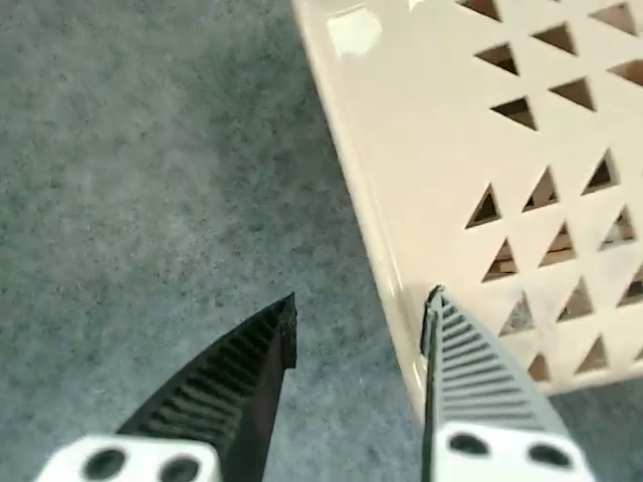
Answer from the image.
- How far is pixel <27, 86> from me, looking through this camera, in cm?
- Estimated at 20.8 cm.
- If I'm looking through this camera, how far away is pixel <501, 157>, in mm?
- 144 mm from the camera.
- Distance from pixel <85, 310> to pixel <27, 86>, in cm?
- That's roughly 10.6 cm.
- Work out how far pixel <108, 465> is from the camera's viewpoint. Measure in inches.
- 2.9 in.
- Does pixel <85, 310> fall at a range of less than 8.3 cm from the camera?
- Nope
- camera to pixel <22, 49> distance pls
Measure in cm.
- Depth: 20.8 cm.
